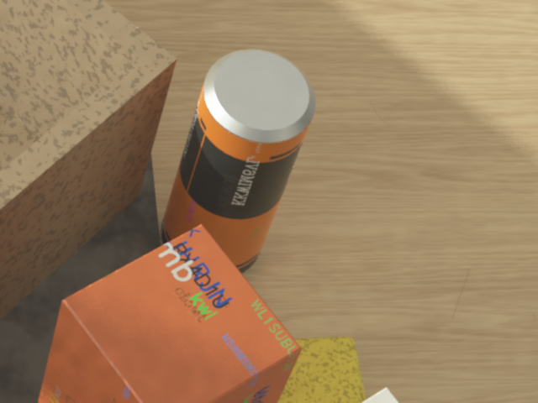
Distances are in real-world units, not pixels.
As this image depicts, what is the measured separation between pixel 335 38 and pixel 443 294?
0.17m

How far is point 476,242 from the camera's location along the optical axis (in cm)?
105.3

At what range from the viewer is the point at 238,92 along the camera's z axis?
2.968ft

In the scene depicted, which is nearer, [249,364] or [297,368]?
[249,364]

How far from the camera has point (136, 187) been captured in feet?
3.32

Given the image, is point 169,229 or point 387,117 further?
point 387,117

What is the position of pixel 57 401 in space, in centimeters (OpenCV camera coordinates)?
(-9.0, 8.5, 83.3)

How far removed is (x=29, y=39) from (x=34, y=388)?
17.2cm

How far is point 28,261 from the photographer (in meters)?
0.94

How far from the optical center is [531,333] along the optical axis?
1029 millimetres

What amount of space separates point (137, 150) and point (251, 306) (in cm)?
19.8

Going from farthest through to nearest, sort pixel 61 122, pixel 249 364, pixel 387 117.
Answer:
pixel 387 117 → pixel 61 122 → pixel 249 364

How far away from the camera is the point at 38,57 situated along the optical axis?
3.209ft

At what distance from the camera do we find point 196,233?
2.648 feet

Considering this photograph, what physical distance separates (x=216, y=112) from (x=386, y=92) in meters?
0.22

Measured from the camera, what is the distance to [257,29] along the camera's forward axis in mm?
1101

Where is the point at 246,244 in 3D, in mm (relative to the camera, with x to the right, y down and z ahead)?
(-11, 22, 978)

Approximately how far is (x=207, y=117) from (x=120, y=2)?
0.21 metres

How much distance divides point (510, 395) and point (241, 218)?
173 mm

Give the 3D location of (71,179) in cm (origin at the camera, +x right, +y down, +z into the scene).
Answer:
(-9.2, -1.0, 91.6)

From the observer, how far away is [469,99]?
110.5cm

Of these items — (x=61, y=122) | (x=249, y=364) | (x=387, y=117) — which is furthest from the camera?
(x=387, y=117)

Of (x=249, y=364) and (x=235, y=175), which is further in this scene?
(x=235, y=175)
